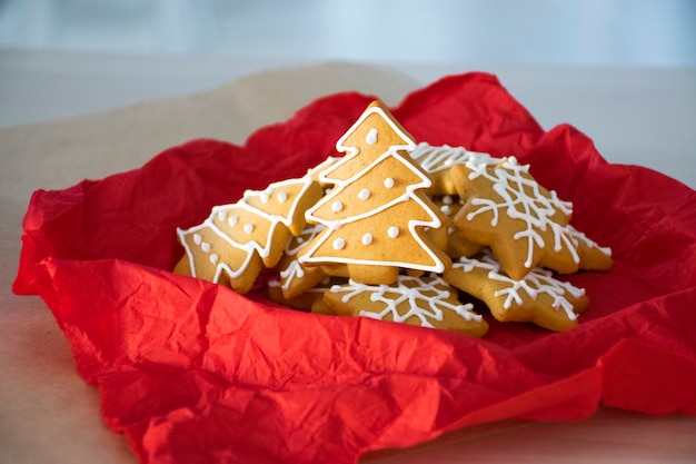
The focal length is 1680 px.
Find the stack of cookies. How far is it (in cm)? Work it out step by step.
Pixel: (401, 238)
Edge pixels: (178, 232), (608, 252)
Size in the image = √((608 - 178)² + (252 - 232)²) = 430 px
Real size ≈ 21.5 cm
Depth = focal length · real size / size in the image = 1680 · 21.5 / 430 = 84.0 cm
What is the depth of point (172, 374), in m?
0.774
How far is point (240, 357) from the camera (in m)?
0.773
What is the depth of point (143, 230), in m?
0.907
